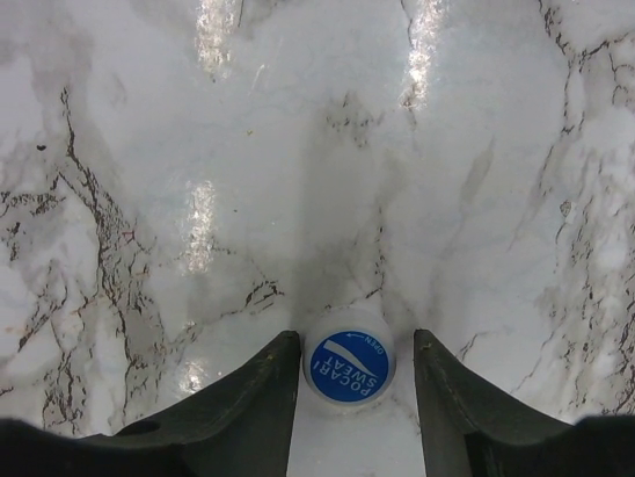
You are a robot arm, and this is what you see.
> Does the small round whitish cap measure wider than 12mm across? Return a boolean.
true
